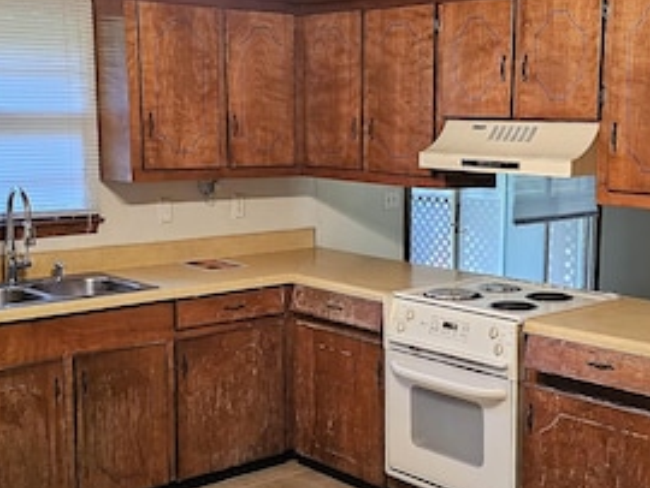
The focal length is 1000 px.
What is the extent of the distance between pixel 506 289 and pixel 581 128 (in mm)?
734

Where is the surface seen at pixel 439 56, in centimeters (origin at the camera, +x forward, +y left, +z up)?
(426, -49, 80)

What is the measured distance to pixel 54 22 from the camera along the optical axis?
439 cm

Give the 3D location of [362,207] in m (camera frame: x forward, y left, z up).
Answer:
(5.28, -0.20, 0.19)

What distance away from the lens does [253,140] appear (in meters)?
4.80

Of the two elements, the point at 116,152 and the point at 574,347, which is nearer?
the point at 574,347

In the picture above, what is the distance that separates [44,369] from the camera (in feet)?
12.5

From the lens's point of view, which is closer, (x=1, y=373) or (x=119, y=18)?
(x=1, y=373)

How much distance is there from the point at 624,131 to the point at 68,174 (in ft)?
7.95

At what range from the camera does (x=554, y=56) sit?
3792 millimetres

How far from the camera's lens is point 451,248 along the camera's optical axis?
18.4 feet

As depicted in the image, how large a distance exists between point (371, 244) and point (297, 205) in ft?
1.49

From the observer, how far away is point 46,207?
448 centimetres

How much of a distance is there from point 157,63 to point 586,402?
2.39 meters

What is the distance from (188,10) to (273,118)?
2.13 ft

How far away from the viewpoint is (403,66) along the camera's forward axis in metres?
4.43

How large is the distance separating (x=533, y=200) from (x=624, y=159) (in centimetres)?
298

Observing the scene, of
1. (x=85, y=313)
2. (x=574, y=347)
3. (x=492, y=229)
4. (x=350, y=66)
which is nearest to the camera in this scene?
(x=574, y=347)

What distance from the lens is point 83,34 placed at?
4.47 meters

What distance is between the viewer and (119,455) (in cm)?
404

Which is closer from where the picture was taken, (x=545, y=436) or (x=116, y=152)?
(x=545, y=436)

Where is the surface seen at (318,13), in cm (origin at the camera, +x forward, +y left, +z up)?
(482, 2, 111)

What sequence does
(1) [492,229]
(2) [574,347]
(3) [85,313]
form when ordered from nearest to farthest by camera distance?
1. (2) [574,347]
2. (3) [85,313]
3. (1) [492,229]
